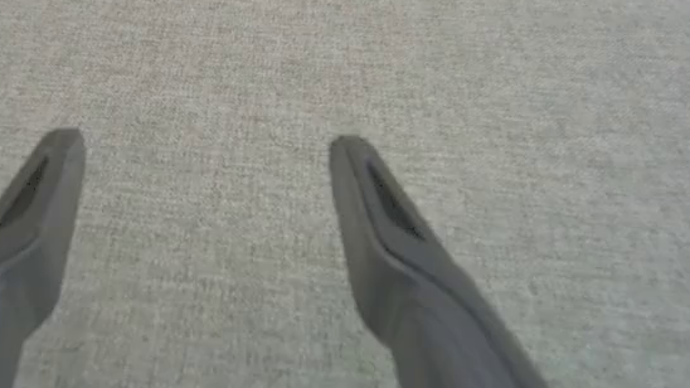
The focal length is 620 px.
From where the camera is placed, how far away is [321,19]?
0.592 feet

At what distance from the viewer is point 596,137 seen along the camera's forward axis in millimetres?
163

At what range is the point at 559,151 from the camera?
15.7 centimetres

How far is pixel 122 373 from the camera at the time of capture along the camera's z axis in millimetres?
104

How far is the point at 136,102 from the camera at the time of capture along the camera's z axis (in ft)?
0.480

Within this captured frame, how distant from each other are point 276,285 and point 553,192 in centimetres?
6.5

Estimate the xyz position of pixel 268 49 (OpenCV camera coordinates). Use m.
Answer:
(-0.020, -0.039, 0.168)

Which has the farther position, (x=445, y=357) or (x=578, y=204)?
(x=578, y=204)

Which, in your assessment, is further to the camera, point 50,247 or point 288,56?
point 288,56

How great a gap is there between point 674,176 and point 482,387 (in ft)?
0.340

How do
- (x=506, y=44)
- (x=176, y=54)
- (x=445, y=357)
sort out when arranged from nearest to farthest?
(x=445, y=357) → (x=176, y=54) → (x=506, y=44)

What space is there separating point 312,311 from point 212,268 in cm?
2.0

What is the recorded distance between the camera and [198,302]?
0.115 m

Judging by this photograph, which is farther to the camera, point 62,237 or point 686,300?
point 686,300

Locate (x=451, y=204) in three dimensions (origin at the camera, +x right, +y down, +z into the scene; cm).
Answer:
(2.1, 0.2, 14.1)

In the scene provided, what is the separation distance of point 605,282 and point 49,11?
153mm

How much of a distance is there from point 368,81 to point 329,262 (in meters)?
0.058

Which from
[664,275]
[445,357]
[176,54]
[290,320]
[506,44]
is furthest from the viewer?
[506,44]

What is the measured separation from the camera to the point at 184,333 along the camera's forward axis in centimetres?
11.1

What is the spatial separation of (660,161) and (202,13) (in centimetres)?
11.9

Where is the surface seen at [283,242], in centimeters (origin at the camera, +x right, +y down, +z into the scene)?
(-1.2, 1.0, 12.7)

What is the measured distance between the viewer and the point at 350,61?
0.169 meters

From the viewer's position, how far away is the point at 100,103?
144 mm
